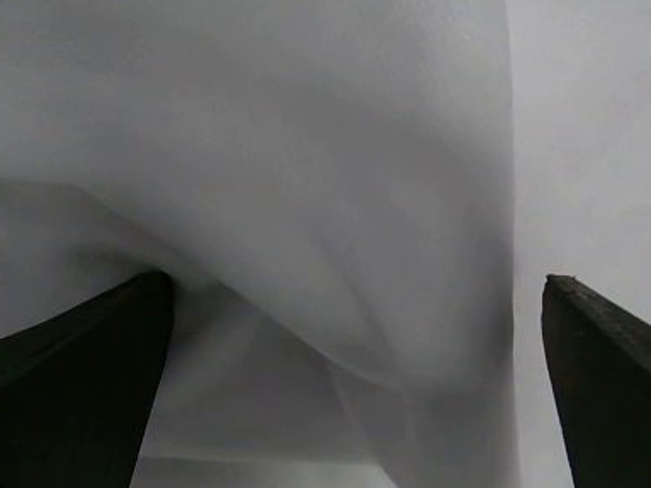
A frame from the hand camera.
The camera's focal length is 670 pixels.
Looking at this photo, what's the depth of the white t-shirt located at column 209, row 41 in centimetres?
13.0 cm.

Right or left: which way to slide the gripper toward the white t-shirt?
Left.

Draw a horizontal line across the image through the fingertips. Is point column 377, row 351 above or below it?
Below.

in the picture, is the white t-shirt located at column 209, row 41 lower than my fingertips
No.

